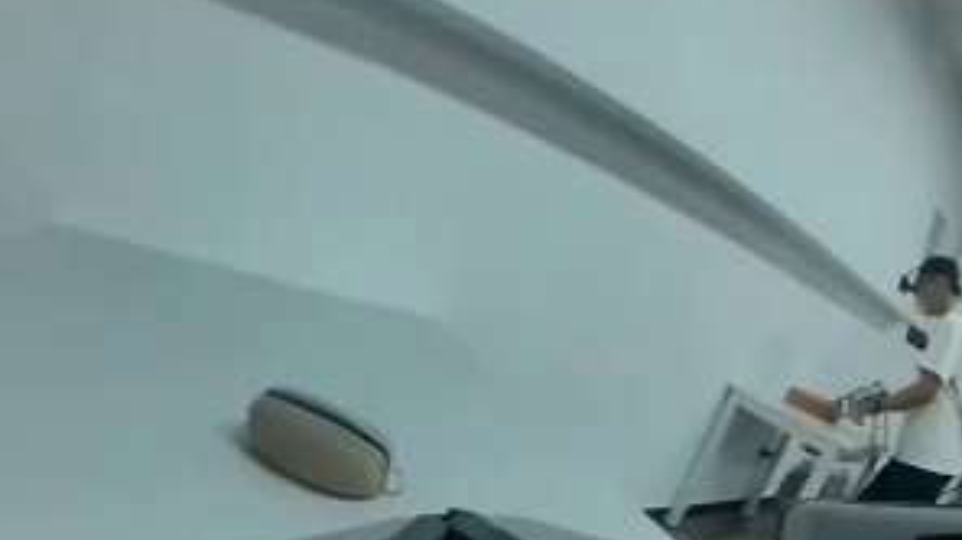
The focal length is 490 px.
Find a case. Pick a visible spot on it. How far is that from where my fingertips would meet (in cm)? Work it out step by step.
Where the fingertips would meet: pixel (466, 496), depth ≈ 11.0 cm
Case: pixel (320, 444), depth ≈ 47.8 cm
Ahead = object depth − fingertip depth = 47.8 − 11.0 = 36.8 cm
Right of the fingertips ≈ -12.3 cm
Down from the fingertips ≈ 12.4 cm
Distance = √(ahead² + right² + down²) = √(36.8² + (-12.3)² + 12.4²) = 40.7 cm
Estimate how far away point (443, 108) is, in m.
1.283
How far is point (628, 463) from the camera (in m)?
2.024
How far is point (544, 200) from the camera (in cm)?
147.7
